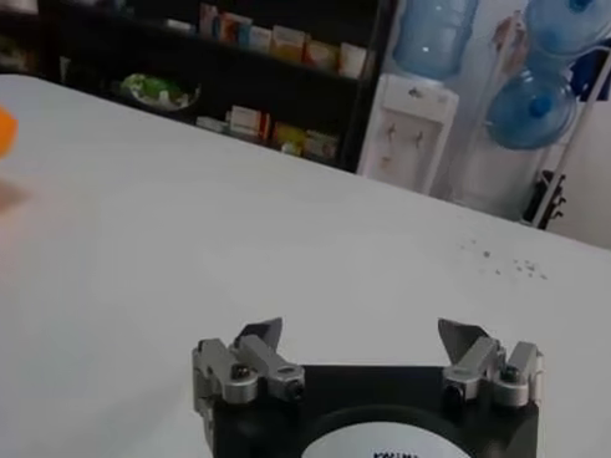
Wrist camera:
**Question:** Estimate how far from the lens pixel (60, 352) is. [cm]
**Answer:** 25.6 cm

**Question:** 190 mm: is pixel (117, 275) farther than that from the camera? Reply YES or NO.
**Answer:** YES

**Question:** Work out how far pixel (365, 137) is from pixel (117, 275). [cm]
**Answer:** 133.1 cm

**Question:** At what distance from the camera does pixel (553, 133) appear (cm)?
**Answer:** 130.2 cm

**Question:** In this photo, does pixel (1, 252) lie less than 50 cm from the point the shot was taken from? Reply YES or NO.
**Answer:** YES

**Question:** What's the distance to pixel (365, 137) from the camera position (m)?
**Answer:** 1.548 m

